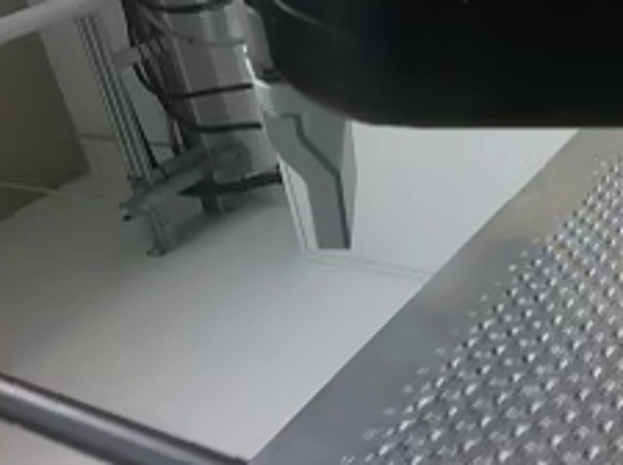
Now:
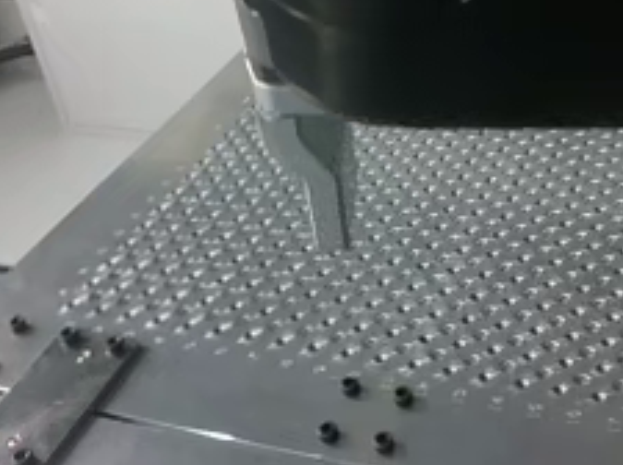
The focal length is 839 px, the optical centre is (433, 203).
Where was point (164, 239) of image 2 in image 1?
[422, 453]
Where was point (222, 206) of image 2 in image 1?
[495, 410]
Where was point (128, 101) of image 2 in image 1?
[364, 231]
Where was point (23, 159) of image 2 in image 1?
[261, 283]
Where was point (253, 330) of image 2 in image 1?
out of view
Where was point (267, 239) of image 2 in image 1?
out of view
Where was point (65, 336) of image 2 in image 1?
out of view
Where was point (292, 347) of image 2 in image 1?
out of view
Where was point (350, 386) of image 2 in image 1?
out of view
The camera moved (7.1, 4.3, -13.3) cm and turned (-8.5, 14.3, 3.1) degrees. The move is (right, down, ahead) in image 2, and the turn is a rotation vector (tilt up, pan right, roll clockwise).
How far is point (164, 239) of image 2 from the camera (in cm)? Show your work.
In image 1: (422, 453)
Lens distortion: small
Corrected for the turn = (422, 453) rotated by (8.5, -14.3, -3.1) degrees = (221, 334)
Disparity in y = 334 - 239 = 95 px
Pixels from centre = 334 - 203 = 131 px
Depth = (focal length * move down - pixels from centre * move ahead) / disparity = (839 * 4.3 - 131 * (-13.3)) / 95 = (3607.7 - (-1742.3)) / 95 = 5350 / 95 = 56.3 cm
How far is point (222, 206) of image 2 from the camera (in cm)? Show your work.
In image 1: (495, 410)
Lens distortion: small
Corrected for the turn = (495, 410) rotated by (8.5, -14.3, -3.1) degrees = (292, 285)
Disparity in y = 285 - 206 = 79 px
Pixels from centre = 285 - 203 = 82 px
Depth = (focal length * move down - pixels from centre * move ahead) / disparity = (839 * 4.3 - 82 * (-13.3)) / 79 = (3607.7 - (-1090.6)) / 79 = 4698.3 / 79 = 59.5 cm
